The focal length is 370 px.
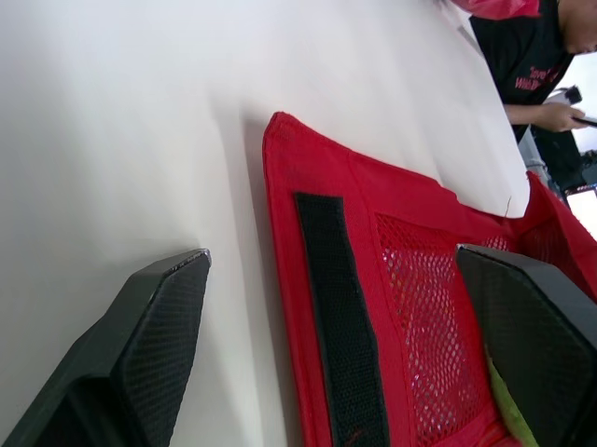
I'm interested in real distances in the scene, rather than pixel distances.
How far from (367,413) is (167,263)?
7.3 cm

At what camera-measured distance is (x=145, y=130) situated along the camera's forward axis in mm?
102

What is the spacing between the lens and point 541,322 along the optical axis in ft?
0.22

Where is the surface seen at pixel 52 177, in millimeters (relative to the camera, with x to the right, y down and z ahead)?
(-57, -11, 82)

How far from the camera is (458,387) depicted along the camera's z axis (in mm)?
158

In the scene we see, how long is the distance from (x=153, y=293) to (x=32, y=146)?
4.6 centimetres

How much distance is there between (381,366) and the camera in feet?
0.39

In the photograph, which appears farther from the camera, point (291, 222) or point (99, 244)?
point (291, 222)

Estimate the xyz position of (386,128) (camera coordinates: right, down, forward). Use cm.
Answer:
(5.4, -6.1, 23.0)

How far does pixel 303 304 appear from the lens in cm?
11.2

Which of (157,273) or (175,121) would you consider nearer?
(157,273)

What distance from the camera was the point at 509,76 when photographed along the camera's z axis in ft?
3.06

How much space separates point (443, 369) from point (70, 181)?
15.3 cm

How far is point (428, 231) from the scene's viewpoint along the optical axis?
7.41 inches

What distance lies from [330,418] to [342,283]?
1.58 inches

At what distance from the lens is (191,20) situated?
126mm
